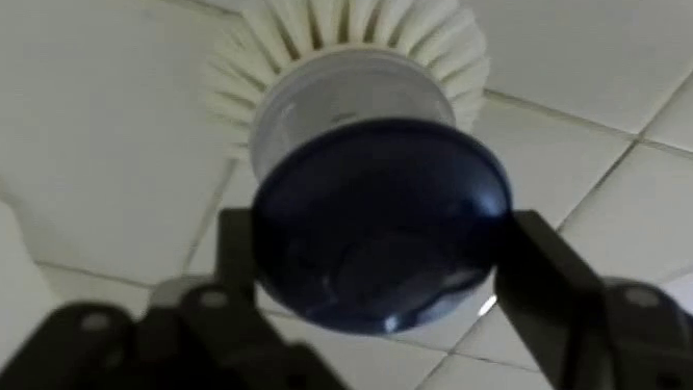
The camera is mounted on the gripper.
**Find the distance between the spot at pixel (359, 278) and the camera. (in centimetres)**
About 15 cm.

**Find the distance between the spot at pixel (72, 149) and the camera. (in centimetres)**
About 22 cm.

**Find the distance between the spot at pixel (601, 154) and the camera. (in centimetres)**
About 24 cm.

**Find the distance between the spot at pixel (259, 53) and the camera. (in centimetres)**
About 19 cm.

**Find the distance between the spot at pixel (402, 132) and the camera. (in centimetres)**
About 15 cm.

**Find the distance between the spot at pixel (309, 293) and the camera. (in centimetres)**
About 16 cm.

